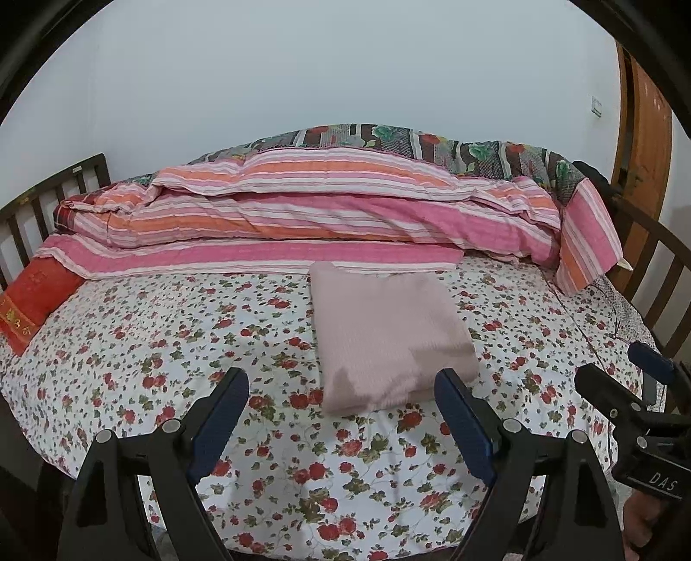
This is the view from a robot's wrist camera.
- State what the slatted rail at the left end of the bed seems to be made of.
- It seems to be made of dark wood.
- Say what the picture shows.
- The picture shows a pale pink folded cloth item on a bed with a floral sheet, seen with black gripper jaws in the foreground.
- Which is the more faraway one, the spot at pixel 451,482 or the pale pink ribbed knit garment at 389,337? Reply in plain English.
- The pale pink ribbed knit garment at 389,337 lies farther out.
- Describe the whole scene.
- A bed with a white sheet patterned with red flowers fills most of the view, with a pale pink folded cloth item lying in the middle. Striped pink and orange bedding and a dark patterned cover are bunched along the far side, and a red cushion sits at the left. Black gripper parts and part of a hand are visible in the foreground, with a plain pale wall behind the bed.
